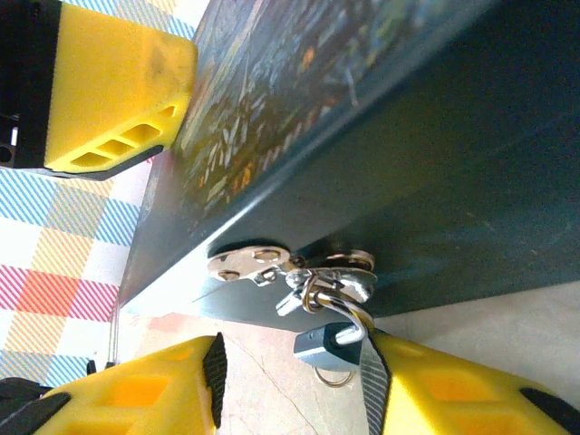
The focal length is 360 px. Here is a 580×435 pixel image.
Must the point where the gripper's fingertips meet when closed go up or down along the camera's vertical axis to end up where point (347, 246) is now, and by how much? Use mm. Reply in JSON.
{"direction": "up", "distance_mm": 30}

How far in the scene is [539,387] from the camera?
0.064m

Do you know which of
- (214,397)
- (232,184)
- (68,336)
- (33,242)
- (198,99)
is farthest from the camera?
(68,336)

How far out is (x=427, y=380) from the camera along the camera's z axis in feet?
0.228

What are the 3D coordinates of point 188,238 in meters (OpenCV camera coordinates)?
(-0.019, 0.004, 0.070)

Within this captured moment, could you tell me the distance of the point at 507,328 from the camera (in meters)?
0.086

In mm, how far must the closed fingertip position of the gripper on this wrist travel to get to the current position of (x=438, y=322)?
44

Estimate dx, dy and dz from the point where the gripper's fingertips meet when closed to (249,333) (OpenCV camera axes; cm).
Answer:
(-2.2, 2.8, 10.5)

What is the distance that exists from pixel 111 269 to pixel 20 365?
0.254 m

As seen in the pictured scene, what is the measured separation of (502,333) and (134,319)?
0.497m

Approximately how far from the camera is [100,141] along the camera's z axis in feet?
0.375

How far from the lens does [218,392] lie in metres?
0.088

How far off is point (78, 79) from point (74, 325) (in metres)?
0.744

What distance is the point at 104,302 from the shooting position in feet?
2.376

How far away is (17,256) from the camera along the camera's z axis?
0.637 meters

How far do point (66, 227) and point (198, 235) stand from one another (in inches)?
27.87

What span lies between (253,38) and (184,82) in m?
0.039

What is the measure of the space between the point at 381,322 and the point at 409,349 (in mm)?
40

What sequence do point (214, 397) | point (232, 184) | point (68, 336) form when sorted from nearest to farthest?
1. point (232, 184)
2. point (214, 397)
3. point (68, 336)

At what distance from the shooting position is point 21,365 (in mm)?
694

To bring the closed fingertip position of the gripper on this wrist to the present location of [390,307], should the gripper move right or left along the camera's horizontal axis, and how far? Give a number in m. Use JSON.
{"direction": "right", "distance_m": 0.029}

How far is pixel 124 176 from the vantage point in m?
0.669

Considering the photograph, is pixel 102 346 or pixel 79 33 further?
pixel 102 346

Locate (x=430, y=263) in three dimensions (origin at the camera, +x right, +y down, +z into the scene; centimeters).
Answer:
(2.8, 0.9, 6.8)

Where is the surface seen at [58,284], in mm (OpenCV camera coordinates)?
(-437, 126, 678)

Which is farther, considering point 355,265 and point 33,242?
point 33,242

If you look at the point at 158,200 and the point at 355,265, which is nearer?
the point at 355,265
